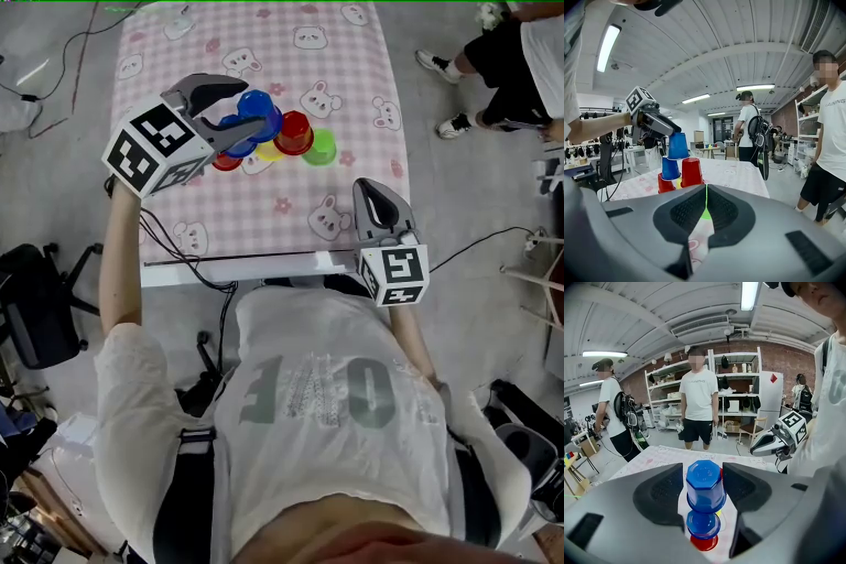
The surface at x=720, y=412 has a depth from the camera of 1923 mm.
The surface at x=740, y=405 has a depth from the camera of 2053 mm.
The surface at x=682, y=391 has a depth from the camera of 1085 mm.
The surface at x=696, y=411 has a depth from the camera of 1058 mm.
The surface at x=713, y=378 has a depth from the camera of 965 mm.
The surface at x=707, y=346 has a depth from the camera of 1896 mm.
